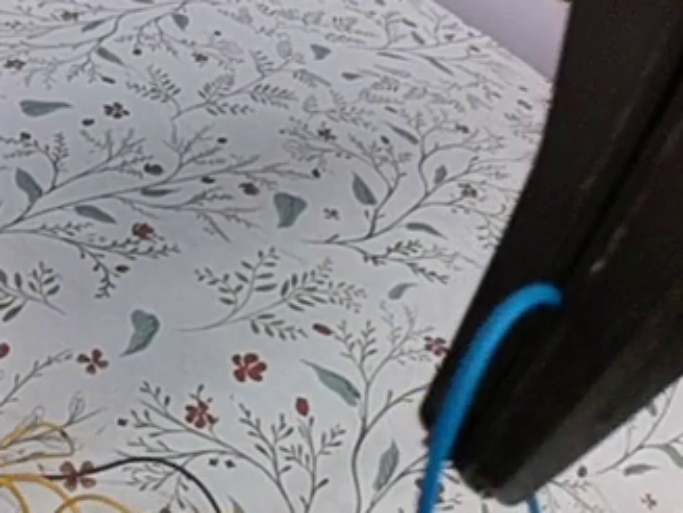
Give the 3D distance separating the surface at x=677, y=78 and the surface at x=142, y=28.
About 50.0 cm

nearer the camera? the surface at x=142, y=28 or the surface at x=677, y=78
The surface at x=677, y=78

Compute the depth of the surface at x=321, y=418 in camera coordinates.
About 30.3 cm

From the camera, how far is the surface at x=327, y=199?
About 42.4 cm

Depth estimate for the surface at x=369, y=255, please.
About 39.8 cm

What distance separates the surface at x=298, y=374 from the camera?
About 31.7 cm

